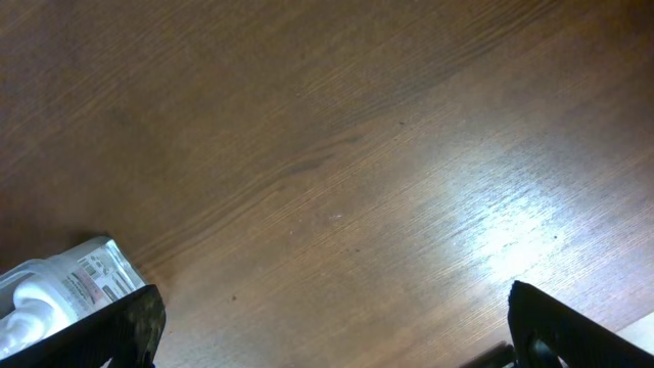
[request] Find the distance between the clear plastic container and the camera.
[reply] 0.264 m
